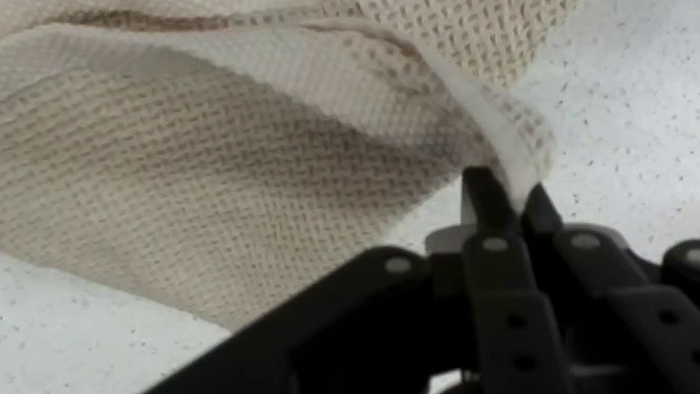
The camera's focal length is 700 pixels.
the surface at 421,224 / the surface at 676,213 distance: 102 mm
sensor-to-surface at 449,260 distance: 127 mm
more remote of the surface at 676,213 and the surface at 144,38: the surface at 676,213
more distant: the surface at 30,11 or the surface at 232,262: the surface at 232,262
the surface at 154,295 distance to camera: 276 mm
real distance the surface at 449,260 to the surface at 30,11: 167 mm
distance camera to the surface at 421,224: 277 mm
